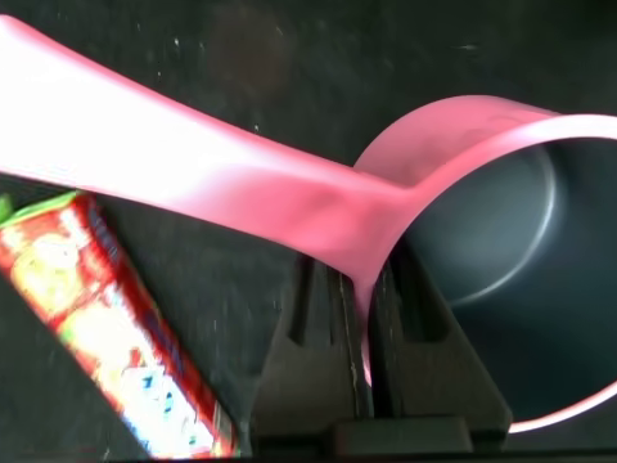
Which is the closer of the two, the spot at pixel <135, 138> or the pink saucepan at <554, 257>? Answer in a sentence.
For the spot at pixel <135, 138> versus the pink saucepan at <554, 257>, closer to the camera is the spot at pixel <135, 138>.
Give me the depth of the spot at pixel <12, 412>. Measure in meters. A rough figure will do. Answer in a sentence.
The spot at pixel <12, 412> appears at a camera distance of 0.16 m.
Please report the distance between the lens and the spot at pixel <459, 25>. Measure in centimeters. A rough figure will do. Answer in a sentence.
Seen from the camera, the spot at pixel <459, 25> lies at a depth of 15 cm.
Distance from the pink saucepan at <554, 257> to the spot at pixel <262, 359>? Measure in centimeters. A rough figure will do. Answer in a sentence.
A straight line from the spot at pixel <262, 359> to the pink saucepan at <554, 257> would be 12 cm long.
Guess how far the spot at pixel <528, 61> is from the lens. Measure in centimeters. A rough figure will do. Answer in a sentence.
The range from the camera to the spot at pixel <528, 61> is 16 cm.
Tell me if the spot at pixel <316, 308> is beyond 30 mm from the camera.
yes
